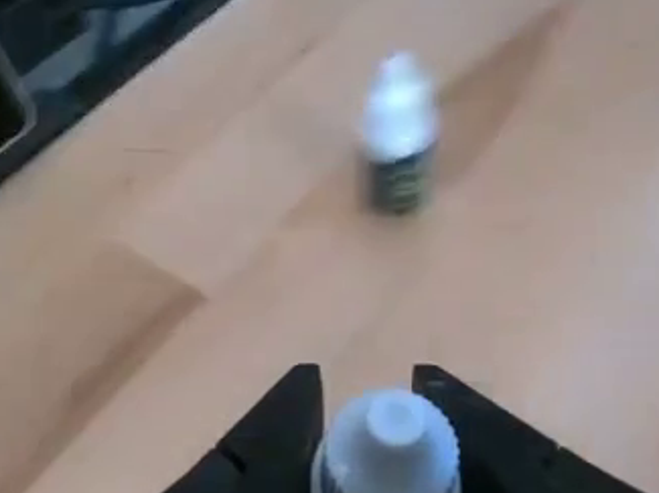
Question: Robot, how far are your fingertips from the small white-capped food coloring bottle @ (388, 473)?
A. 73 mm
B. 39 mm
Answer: B

